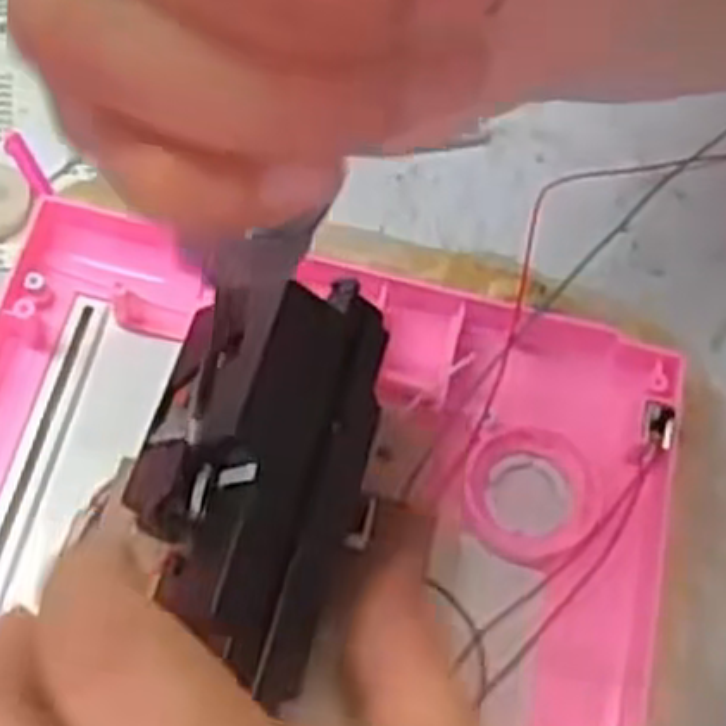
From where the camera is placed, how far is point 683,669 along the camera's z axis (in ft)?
0.95

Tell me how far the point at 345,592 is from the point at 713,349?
140 millimetres

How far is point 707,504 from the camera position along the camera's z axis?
30.1cm

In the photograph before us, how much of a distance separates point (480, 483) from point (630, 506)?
0.03 m

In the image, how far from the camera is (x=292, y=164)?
0.466ft

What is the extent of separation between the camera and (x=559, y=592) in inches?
11.54

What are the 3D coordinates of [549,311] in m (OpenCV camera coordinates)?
(0.044, -0.013, 0.307)

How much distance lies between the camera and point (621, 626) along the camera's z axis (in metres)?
0.29

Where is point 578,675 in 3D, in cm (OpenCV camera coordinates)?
(4.6, 6.7, 28.7)

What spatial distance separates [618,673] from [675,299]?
11.9cm

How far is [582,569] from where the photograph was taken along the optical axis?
29.5 cm

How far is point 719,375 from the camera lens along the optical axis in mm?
355

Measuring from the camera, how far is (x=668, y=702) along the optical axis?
11.33 inches

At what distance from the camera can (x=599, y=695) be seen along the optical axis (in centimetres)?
28.6

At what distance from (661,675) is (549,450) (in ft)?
0.18

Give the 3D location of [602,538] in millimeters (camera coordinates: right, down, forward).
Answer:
(54, 39, 297)
